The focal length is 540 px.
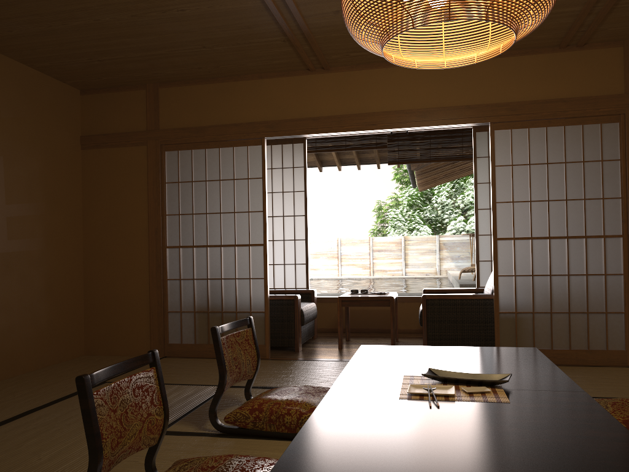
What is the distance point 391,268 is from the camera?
12.3 m

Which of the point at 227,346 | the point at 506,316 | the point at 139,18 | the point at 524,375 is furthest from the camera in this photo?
the point at 506,316

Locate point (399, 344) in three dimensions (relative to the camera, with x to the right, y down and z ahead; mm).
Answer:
(839, 962, 5370)

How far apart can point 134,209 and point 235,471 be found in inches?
142

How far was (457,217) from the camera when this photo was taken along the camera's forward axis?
52.0 feet

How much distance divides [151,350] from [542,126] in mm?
3557

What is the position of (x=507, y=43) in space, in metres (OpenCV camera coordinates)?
(0.74, -0.78, 2.11)

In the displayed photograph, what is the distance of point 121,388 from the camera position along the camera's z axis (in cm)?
193

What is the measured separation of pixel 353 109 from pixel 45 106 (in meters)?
2.64

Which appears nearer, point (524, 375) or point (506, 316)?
point (524, 375)

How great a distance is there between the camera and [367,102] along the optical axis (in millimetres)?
4590

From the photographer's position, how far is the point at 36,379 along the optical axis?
4.14 meters

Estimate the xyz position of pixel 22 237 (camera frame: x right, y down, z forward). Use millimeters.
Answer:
(-2346, -75, 4375)

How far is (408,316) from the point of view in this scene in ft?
20.2

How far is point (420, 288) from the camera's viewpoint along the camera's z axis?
8420 millimetres

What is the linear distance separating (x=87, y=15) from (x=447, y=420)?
11.0ft

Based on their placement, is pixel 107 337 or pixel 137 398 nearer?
pixel 137 398

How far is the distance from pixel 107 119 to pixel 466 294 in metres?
3.65

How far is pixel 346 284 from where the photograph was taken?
32.7ft

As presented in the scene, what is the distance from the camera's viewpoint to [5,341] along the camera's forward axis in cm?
418

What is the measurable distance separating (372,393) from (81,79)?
161 inches

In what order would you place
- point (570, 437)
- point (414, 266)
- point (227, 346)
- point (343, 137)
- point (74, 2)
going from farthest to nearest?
point (414, 266), point (343, 137), point (74, 2), point (227, 346), point (570, 437)

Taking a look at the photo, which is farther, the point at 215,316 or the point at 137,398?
the point at 215,316
